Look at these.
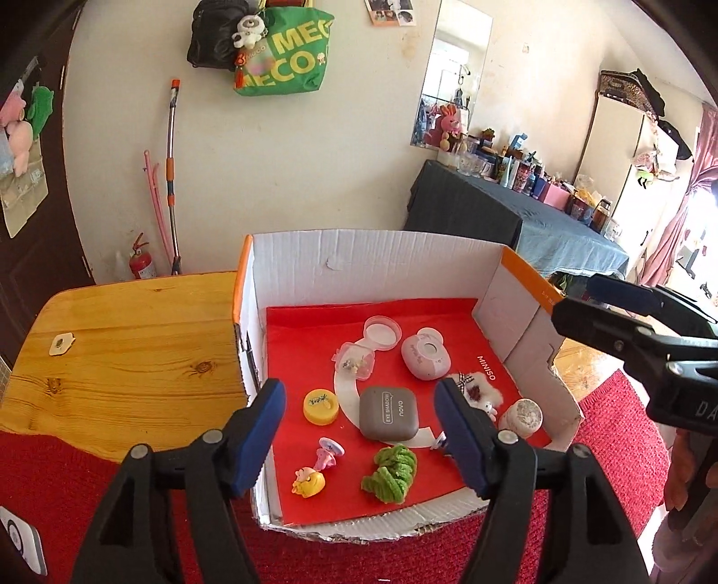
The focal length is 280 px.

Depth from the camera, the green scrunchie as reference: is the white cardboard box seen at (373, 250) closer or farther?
farther
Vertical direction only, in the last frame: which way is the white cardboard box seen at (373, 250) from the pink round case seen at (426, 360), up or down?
up
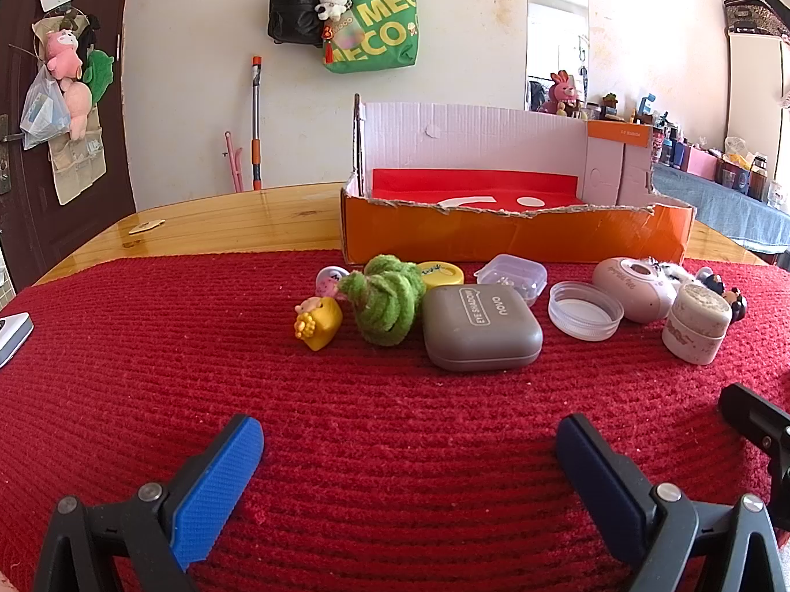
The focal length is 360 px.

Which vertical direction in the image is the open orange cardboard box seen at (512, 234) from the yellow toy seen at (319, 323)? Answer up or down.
up
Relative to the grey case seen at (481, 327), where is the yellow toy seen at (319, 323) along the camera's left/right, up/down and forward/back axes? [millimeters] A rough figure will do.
left: 65 millimetres; up: 1 millimetre; forward: 15 millimetres
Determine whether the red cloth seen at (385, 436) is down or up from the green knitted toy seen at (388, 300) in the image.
down
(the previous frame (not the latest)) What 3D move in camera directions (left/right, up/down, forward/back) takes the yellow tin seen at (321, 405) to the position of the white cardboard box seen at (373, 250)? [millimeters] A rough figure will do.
right: 46 millimetres; up: 139 millimetres; forward: 61 millimetres
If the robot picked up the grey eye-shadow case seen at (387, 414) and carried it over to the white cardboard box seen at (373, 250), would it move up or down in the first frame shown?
up
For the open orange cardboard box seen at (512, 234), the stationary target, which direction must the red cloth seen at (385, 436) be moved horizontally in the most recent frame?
right
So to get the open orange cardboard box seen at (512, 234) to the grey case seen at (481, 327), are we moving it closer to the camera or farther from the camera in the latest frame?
closer
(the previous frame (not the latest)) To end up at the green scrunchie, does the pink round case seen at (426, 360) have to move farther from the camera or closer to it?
closer
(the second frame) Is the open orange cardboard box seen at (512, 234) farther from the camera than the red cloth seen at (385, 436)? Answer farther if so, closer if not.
farther
